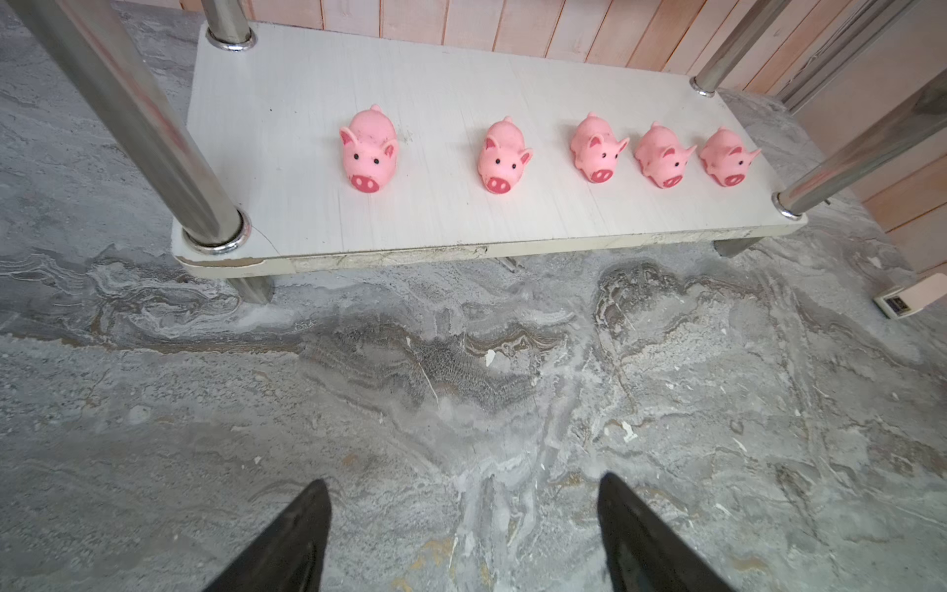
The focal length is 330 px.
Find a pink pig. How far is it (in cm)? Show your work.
Position in the image: (370, 138)
Endpoints: (343, 152), (398, 146)
Size in the image = √((398 - 343)² + (152 - 146)²) = 55 px
Real size ≈ 3.1 cm
Depth = focal length · real size / size in the image = 330 · 3.1 / 55 = 18.6 cm
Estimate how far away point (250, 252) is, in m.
0.17
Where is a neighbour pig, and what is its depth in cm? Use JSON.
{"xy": [725, 157], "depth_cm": 28.3}
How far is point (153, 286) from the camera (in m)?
0.22
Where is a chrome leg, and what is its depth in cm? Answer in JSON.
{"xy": [254, 288], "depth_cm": 21.3}
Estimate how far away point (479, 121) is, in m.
0.26
